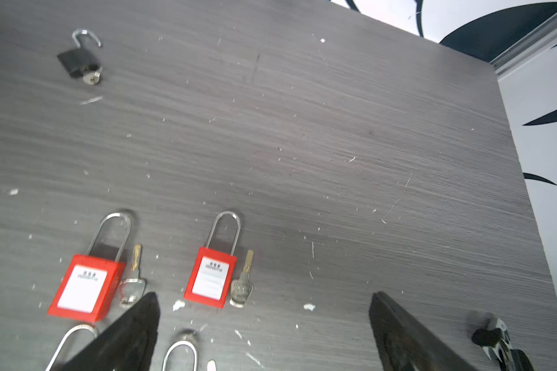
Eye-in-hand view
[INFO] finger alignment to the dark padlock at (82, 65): Left: 8.5 inches; up: 3.2 inches
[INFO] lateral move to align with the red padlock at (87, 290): Left: 6.0 inches
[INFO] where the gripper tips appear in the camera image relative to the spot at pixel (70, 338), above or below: Above
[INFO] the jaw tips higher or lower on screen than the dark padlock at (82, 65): Lower
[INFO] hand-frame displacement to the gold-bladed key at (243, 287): Left: 0.9 inches; down: 4.5 inches; forward: 3.8 inches
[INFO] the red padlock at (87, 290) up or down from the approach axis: Down
